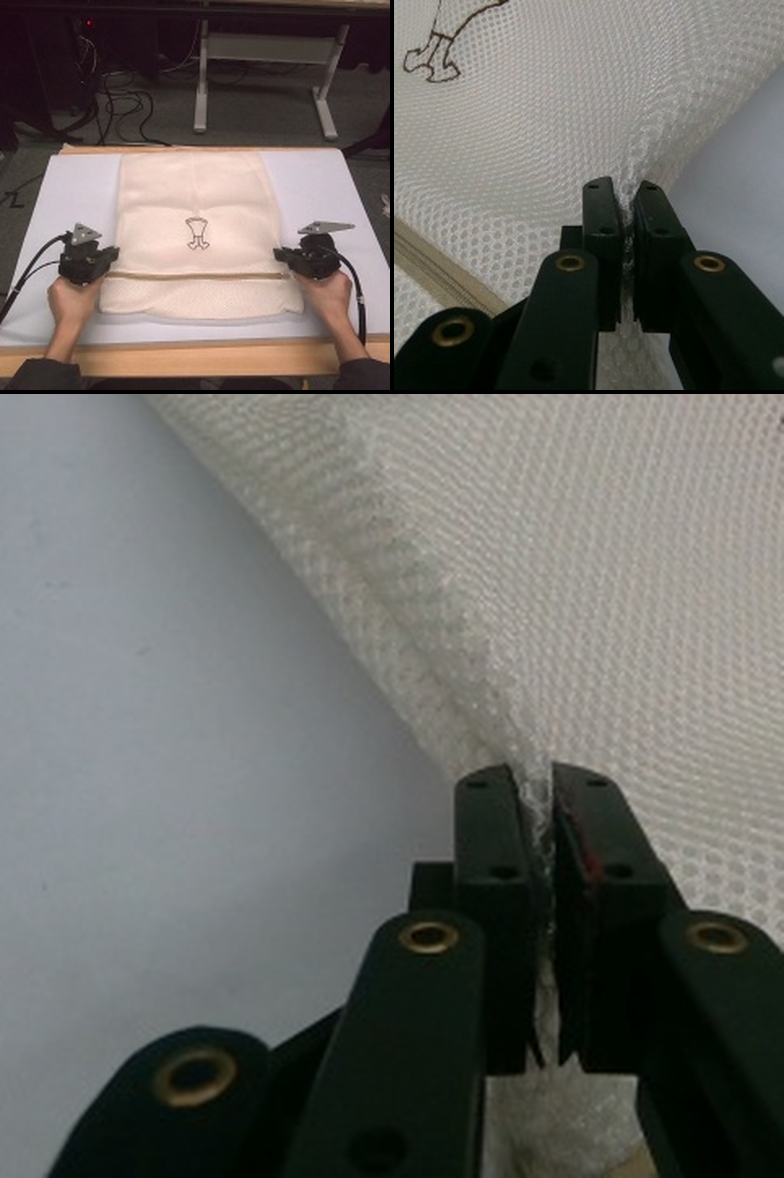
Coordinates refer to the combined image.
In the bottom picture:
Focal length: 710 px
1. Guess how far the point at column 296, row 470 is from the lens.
About 16.3 centimetres
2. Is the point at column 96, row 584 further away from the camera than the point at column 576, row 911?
Yes
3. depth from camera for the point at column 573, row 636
About 17.5 centimetres
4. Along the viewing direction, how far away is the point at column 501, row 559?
About 18.1 centimetres
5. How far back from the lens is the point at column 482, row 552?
About 18.1 centimetres
